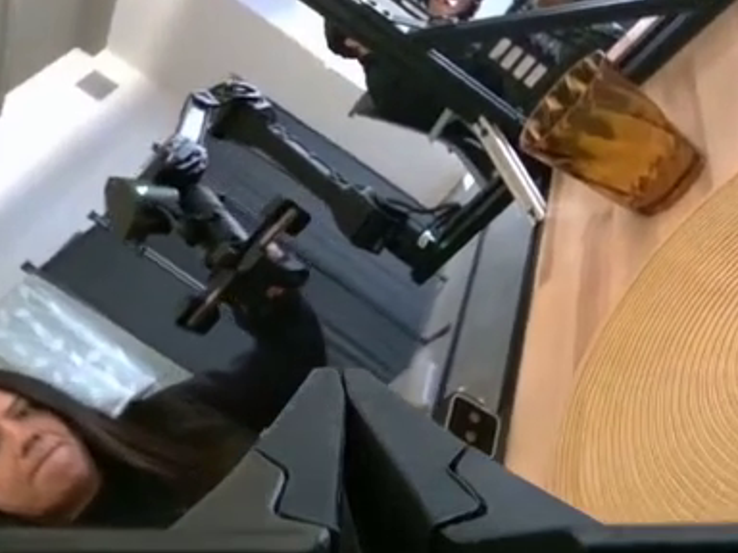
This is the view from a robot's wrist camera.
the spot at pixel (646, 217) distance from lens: 20.8 in
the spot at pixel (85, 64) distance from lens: 149.0 in
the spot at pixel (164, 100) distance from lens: 151.5 in
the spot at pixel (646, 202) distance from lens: 20.4 in
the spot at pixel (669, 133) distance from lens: 19.7 in
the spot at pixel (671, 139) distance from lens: 19.7 in
